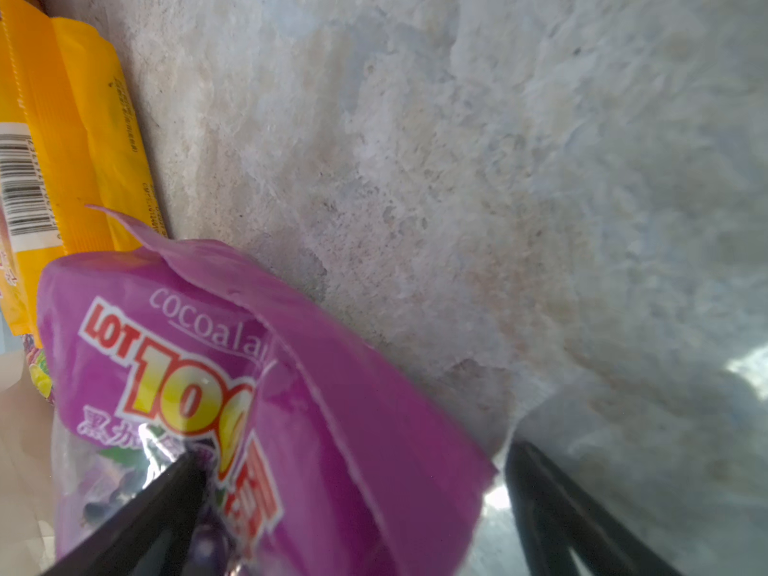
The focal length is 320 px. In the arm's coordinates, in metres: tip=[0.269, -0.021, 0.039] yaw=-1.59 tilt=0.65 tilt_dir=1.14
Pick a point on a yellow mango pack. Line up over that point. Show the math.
Yellow mango pack: at (26, 102)
Where the gripper would land: (397, 420)
Offset right in the image ≈ -0.142 m
Offset up in the image ≈ 0.109 m
Image right, in the arm's axes = (cos(yaw), sin(yaw)) = (cos(-1.59), sin(-1.59)) = (-0.019, -1.000)
Image up, in the arm's axes = (-sin(yaw), cos(yaw)) = (1.000, -0.019)
Move = offset right × image right + offset up × image up = -0.142 × (-0.019, -1.000) + 0.109 × (1.000, -0.019) = (0.112, 0.140) m
Target = tip + move = (0.269, -0.021) + (0.112, 0.140) = (0.381, 0.119) m
Length of the move = √(0.112² + 0.140²) = 0.179 m
Already lined up (within 0.02 m)? 0.179 ≥ 0.02, so no
